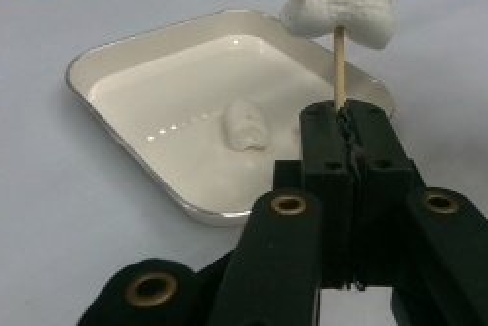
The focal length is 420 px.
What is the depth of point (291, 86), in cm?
28.0
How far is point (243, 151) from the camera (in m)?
0.230
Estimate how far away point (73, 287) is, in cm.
16.2
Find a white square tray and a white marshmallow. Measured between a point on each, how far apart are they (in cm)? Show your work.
White square tray: pixel (159, 81), depth ≈ 26.2 cm
White marshmallow: pixel (244, 125), depth ≈ 24.0 cm
Offset across the image ≈ 6.3 cm
Depth offset = 26.2 - 24.0 = 2.2 cm
Total distance = √(offset across the image² + depth offset²) = √(6.3² + 2.2²) = 6.7 cm
